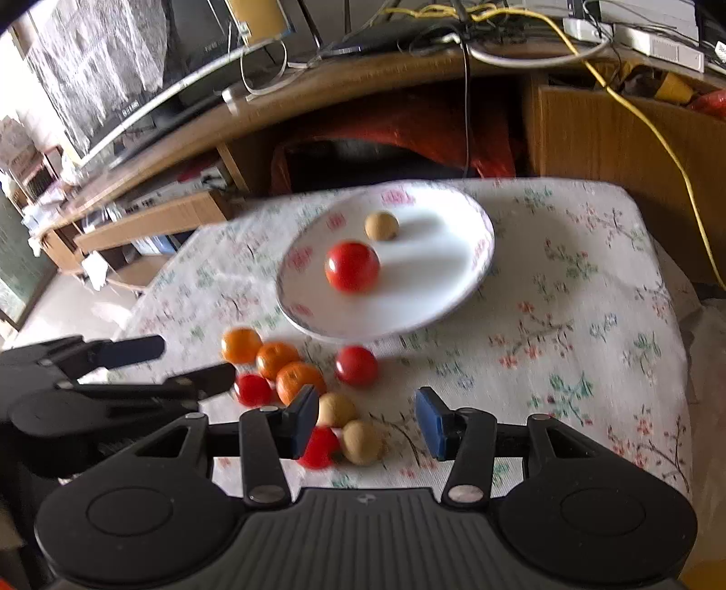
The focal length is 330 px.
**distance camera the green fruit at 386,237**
The camera can't see the green fruit from here.

**Point to a big red tomato.**
352,267

**Say the depth of the small tan fruit at 381,226.**
29.3 centimetres from the camera.

**Compared with point 499,355, is point 594,145 closer to the camera?**
No

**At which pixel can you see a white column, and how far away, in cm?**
I can't see the white column here.

